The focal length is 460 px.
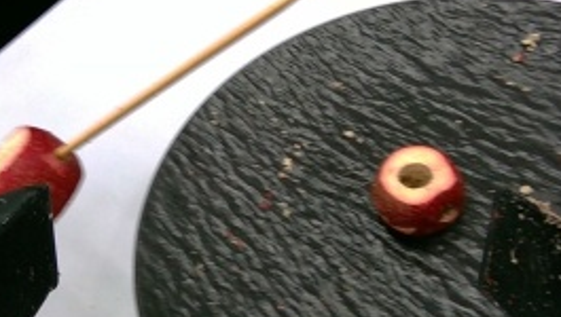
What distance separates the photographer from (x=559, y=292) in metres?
0.080

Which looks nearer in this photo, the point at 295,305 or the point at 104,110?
the point at 295,305

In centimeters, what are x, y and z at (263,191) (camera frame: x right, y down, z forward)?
(-0.8, 1.4, 20.1)

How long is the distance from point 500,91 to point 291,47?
9.6cm

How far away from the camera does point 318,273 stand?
172 mm

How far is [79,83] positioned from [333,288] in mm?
258

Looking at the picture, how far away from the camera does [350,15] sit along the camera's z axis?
23.2 centimetres

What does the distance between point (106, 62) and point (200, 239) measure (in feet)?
0.677

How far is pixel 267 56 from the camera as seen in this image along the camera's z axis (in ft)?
0.770

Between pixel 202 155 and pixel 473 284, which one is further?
pixel 202 155

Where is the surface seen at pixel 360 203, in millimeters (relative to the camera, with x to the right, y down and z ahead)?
(31, 18, 185)

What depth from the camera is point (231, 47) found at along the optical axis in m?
0.293

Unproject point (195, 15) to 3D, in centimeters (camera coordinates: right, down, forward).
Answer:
(-6.3, -10.5, 33.3)

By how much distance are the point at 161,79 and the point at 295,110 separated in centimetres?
11.6

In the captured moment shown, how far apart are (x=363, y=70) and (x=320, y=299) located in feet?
0.357

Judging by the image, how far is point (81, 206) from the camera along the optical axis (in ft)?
0.817

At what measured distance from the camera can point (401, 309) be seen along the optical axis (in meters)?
0.156

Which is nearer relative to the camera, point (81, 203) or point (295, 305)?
point (295, 305)

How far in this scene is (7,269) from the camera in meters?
0.071

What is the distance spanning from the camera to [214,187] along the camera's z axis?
20.6cm

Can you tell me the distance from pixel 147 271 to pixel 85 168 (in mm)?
117

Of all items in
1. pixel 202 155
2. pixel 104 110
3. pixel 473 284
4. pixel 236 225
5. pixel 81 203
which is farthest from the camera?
pixel 104 110

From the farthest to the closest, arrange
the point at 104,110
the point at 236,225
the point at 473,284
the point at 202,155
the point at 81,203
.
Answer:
the point at 104,110 → the point at 81,203 → the point at 202,155 → the point at 236,225 → the point at 473,284
